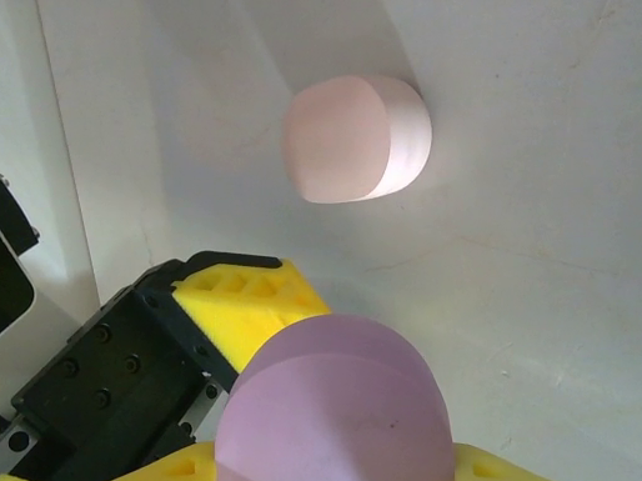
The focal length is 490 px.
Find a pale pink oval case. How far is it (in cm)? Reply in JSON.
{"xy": [356, 131], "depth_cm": 15.4}
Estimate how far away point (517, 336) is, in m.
0.157
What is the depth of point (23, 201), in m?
0.547
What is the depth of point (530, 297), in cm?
15.1
